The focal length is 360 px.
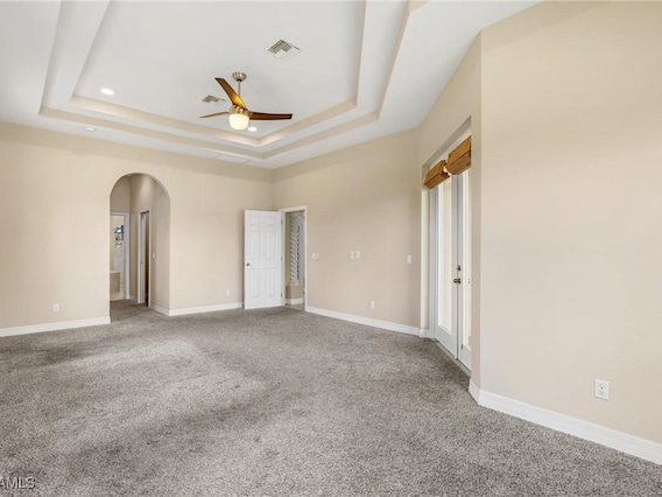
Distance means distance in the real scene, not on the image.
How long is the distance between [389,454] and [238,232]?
5709 mm

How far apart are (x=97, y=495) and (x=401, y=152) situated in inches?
192

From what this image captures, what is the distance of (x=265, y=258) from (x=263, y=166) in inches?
74.0

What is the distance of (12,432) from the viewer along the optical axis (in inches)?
92.5

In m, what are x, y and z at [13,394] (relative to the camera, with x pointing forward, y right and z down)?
(2.93, -2.60, 1.20)

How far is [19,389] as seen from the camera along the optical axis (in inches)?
120

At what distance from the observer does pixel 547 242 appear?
2497mm

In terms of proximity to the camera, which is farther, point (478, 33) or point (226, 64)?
point (226, 64)

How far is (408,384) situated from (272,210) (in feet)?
17.3

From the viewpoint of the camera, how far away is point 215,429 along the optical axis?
7.93ft

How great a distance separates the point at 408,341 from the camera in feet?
15.5

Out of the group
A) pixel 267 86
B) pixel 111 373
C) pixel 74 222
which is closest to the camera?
pixel 111 373

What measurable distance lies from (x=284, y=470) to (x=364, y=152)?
476cm

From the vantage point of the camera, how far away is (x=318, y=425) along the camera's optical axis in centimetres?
249

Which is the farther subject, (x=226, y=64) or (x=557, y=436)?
(x=226, y=64)

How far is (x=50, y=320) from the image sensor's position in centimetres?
517

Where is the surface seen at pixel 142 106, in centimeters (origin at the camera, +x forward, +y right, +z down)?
(487, -255, -192)

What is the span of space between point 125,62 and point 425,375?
4.33 metres

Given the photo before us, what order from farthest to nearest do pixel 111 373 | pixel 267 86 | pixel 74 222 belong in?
pixel 74 222
pixel 267 86
pixel 111 373

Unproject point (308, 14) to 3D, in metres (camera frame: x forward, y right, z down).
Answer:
(2.93, -0.18, -1.89)

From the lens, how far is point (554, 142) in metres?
2.47

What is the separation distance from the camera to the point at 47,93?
4.17m

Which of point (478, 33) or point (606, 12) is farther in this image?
point (478, 33)
